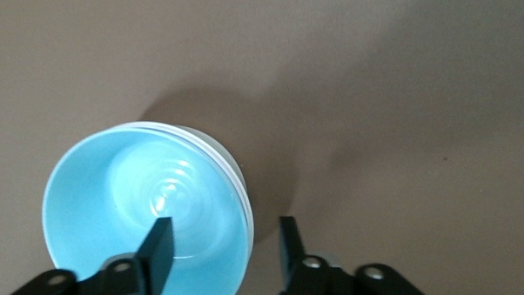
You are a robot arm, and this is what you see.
The distance from the fingertips to the bowl near x=140, y=204 is 8.0 cm.
